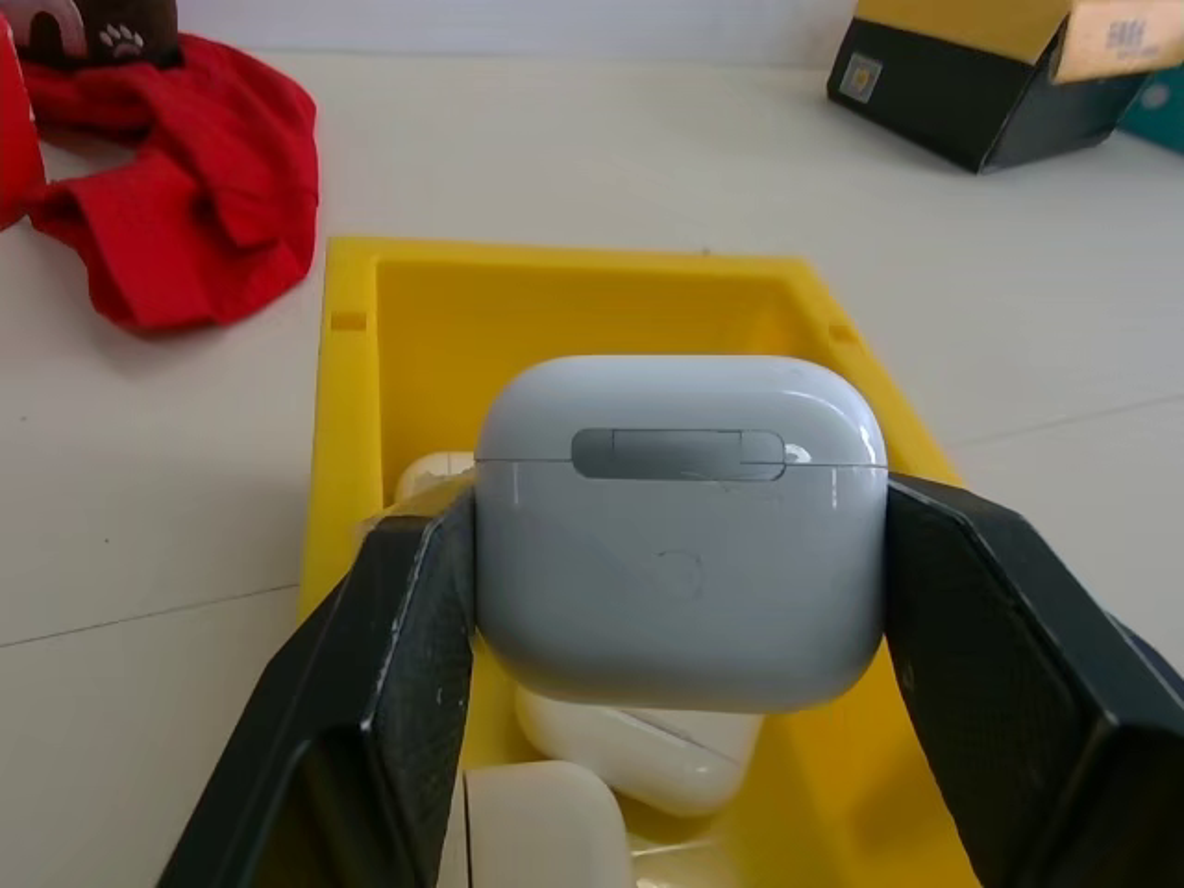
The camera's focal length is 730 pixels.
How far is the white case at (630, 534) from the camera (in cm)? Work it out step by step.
Actual size: about 4.9 cm
Edges: (478, 534), (883, 534)
Size in the image = 883 - 478 = 405 px
Distance = focal length * actual size / size in the image = 730 * 4.9 / 405 = 8.8 cm
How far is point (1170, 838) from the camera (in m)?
0.056
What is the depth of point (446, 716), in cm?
7.5
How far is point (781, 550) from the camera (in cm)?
8.4
